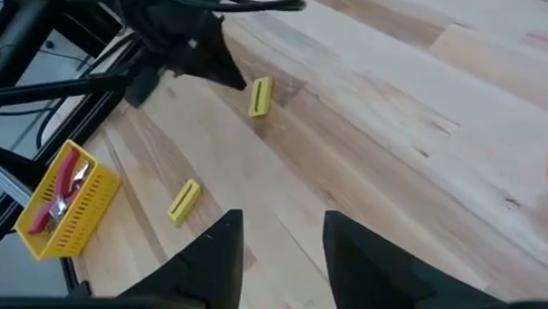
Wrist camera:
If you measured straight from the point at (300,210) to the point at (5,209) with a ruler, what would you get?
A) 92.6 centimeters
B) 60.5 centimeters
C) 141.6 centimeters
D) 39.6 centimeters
B
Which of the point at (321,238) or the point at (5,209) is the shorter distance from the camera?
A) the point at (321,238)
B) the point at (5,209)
A
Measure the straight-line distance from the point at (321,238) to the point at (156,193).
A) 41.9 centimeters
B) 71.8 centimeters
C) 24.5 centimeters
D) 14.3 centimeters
C
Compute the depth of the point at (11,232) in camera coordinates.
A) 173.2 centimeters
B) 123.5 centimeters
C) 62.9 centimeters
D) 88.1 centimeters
C
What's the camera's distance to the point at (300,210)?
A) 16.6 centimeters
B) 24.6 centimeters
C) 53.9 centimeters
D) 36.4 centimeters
D
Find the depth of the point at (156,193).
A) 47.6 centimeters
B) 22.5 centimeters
A
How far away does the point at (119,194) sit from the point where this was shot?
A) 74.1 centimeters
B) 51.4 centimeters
B
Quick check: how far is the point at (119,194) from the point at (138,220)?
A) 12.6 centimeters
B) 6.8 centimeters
B
